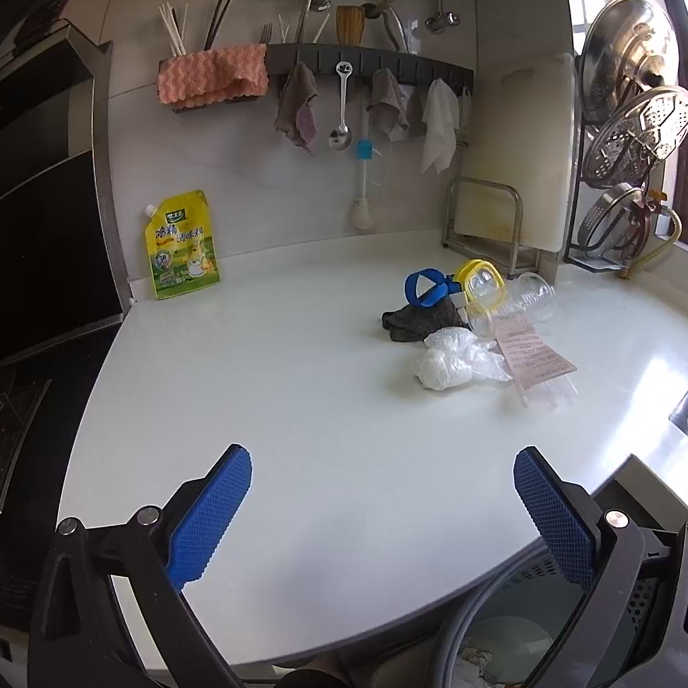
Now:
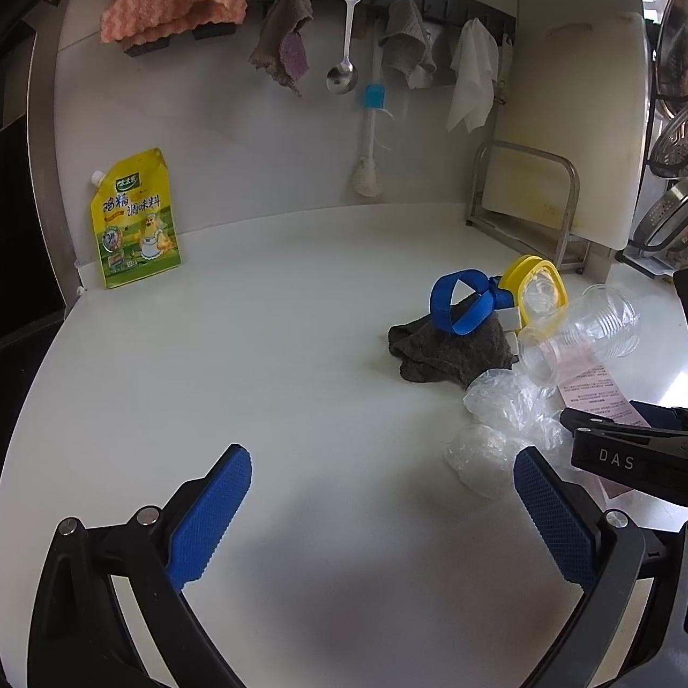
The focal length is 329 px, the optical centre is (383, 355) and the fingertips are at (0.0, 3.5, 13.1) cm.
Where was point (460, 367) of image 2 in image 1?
[427, 330]
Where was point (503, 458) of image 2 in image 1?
[443, 364]
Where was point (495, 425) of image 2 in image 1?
[439, 348]
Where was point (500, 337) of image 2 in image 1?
[452, 310]
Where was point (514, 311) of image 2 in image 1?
[462, 294]
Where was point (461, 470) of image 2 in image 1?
[419, 375]
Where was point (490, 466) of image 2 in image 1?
[434, 368]
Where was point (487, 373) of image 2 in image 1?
[442, 329]
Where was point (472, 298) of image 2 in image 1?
[433, 287]
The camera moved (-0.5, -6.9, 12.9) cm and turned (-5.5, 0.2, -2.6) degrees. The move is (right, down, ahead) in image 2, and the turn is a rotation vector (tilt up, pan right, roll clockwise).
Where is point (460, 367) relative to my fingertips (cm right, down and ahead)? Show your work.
In image 1: (427, 330)
Lens distortion: small
Without the rotation = (427, 330) rotated by (5.5, -0.2, 2.6) degrees = (428, 300)
Disparity in y = 300 − 367 = -67 px
Pixels from centre = 300 − 355 = -55 px
Depth = (focal length × move down − pixels from centre × move ahead) / disparity = (329 × (-6.9) − (-55) × 12.9) / (-67) = (-2270.1 − (-709.5)) / (-67) = -1560.6 / (-67) = 23.3 cm
Right of the camera = (x − centre x) × depth / focal length = (460 − 383) × 23.3 / 329 = 5.5 cm
Down from the camera = (y − centre y) × depth / focal length = (367 − 355) × 23.3 / 329 = 0.8 cm
Offset = (right, down, depth) − fingertips = (5.5, 0.8, 23.3) − (0.0, 3.5, 13.1) = (5.5, -2.7, 10.2) cm
Is that point where the fingertips would close? no
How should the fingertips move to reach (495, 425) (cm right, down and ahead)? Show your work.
In image 1: (439, 348)
Lens distortion: small
Without the rotation = (439, 348) rotated by (5.5, -0.2, 2.6) degrees = (439, 319)
Disparity in y = 319 − 425 = -106 px
Pixels from centre = 319 − 355 = -36 px
Depth = (focal length × move down − pixels from centre × move ahead) / disparity = (329 × (-6.9) − (-36) × 12.9) / (-106) = (-2270.1 − (-464.4)) / (-106) = -1805.7 / (-106) = 17.0 cm
Right of the camera ≈ 6.1 cm
Down from the camera ≈ 3.8 cm
Offset = (right, down, depth) − fingertips = (6.1, 3.8, 17.0) − (0.0, 3.5, 13.1) = (6.1, 0.3, 3.9) cm
Is that point where the fingertips would close? no
